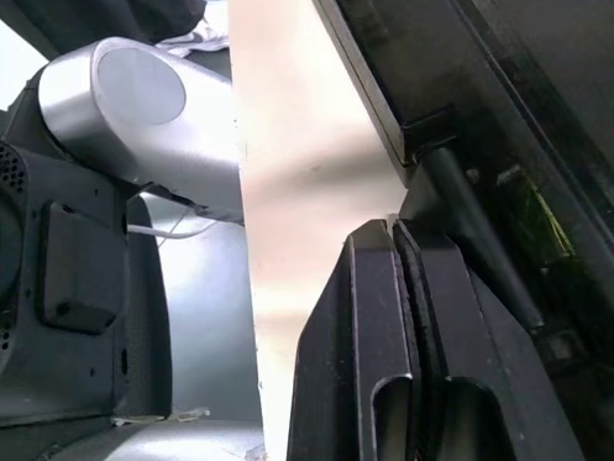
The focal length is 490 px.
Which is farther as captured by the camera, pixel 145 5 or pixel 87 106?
pixel 145 5

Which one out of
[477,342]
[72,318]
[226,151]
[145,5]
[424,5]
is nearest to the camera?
[477,342]

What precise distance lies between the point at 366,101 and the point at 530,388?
0.228 ft

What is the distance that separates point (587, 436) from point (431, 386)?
0.081ft

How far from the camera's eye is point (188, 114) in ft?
1.038

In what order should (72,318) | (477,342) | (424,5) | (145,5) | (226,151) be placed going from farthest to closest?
(145,5) → (226,151) → (72,318) → (424,5) → (477,342)

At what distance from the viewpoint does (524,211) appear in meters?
0.079

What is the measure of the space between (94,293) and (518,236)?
0.218 metres

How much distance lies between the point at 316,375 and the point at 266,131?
10.5 centimetres

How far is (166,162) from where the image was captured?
30.9 centimetres

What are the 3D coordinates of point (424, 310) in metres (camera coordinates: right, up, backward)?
(0.017, -0.012, -0.070)

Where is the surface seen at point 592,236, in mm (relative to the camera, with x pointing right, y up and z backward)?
(43, -1, -71)

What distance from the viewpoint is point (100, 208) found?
0.277 m

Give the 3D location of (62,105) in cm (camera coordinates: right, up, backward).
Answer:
(-14.0, 7.1, -27.9)

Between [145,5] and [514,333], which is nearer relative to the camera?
[514,333]

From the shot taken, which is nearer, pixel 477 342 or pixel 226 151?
pixel 477 342

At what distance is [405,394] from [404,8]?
7.6 centimetres

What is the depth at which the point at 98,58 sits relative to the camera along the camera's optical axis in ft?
0.901

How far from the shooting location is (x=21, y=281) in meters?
0.214

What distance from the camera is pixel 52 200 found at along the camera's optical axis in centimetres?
24.0

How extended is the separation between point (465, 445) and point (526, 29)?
2.75 inches

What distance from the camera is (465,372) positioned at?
0.061 metres

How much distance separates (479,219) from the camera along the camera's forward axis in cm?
8.3
